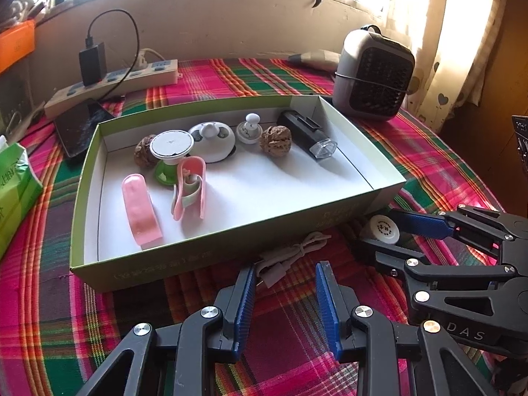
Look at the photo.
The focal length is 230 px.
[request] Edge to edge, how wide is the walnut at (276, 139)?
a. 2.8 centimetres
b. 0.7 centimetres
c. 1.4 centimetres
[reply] a
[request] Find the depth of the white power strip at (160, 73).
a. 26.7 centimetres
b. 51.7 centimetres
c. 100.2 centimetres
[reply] a
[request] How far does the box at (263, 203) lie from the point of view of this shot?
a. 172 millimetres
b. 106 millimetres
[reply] a
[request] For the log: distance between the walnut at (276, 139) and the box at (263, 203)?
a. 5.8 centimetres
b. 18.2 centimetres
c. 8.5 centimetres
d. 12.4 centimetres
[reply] a
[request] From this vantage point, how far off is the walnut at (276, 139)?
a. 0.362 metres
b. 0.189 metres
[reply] b
